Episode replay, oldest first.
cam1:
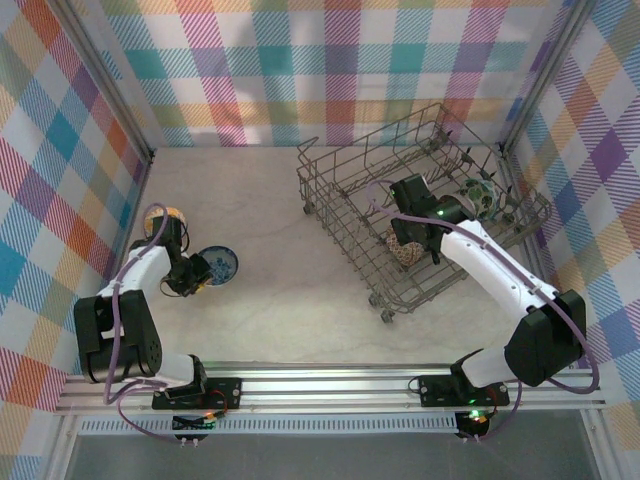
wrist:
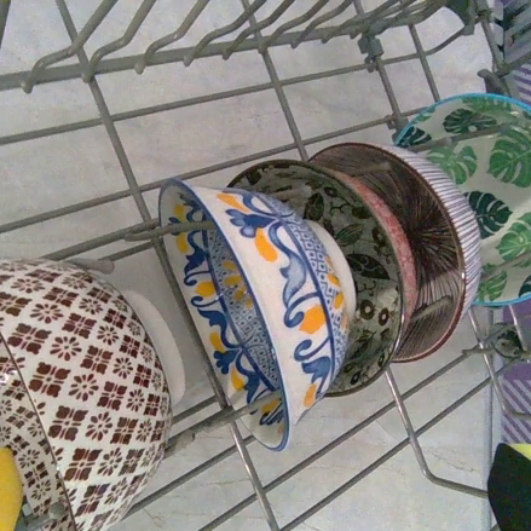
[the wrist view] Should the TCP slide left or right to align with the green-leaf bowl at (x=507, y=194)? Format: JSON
{"estimate": "right"}
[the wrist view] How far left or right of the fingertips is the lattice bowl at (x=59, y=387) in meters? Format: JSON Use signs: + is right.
{"right_m": -0.05}
